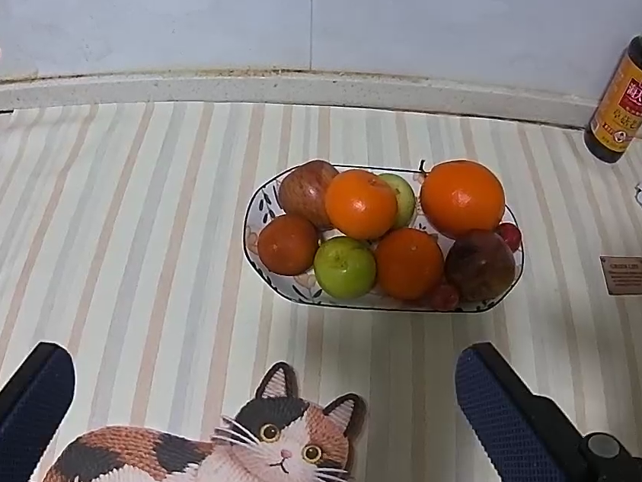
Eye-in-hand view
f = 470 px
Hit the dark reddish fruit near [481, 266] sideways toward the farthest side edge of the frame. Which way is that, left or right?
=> left
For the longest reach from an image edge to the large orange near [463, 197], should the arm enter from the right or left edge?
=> left
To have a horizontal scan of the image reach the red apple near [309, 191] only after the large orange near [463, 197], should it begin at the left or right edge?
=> right
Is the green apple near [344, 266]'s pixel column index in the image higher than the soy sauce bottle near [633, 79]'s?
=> no
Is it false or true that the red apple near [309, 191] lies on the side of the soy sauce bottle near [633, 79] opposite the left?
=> false
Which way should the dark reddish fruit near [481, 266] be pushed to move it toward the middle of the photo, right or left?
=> left
